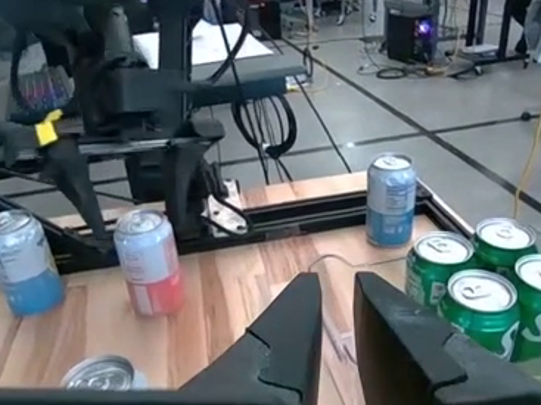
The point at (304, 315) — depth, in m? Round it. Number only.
0.08
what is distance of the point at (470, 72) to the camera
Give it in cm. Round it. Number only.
477
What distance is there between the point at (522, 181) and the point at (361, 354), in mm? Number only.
3001
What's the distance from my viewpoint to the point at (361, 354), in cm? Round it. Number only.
9
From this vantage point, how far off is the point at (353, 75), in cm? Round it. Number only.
503
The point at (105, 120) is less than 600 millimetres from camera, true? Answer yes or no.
Yes.
